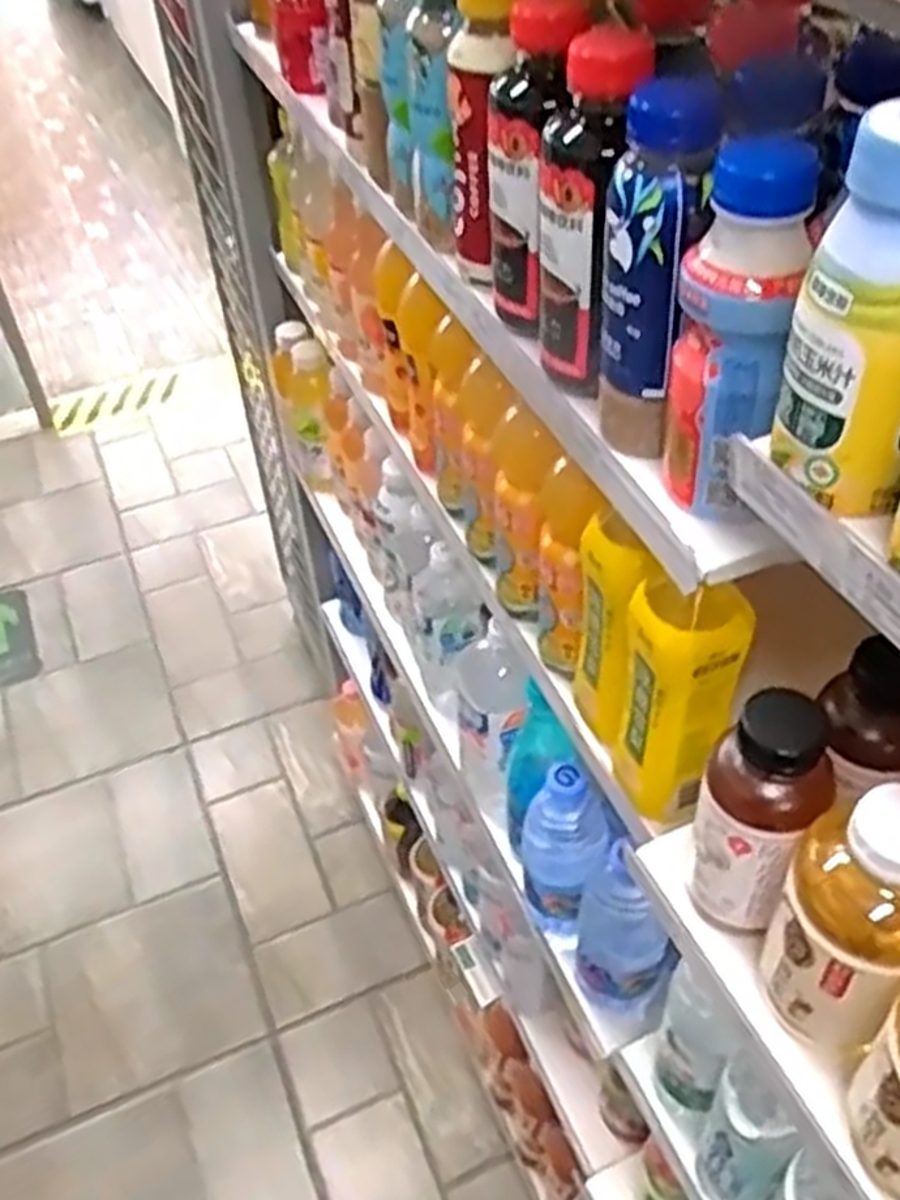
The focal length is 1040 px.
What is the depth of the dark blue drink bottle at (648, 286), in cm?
48.4
